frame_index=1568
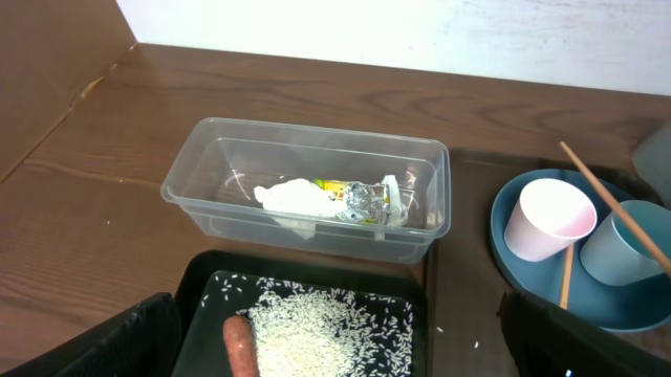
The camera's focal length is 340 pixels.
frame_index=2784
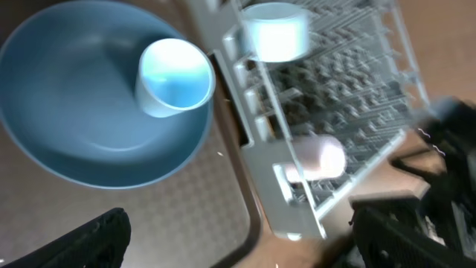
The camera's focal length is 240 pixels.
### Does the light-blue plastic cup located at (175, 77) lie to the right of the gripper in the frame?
no

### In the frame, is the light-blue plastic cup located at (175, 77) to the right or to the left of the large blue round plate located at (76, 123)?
right

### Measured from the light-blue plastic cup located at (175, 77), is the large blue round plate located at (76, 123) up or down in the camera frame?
down

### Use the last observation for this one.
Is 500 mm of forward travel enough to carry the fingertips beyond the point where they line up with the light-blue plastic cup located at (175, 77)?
yes

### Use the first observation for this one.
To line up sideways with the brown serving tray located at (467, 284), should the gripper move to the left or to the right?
right

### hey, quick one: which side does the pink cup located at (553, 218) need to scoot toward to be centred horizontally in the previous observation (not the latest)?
left

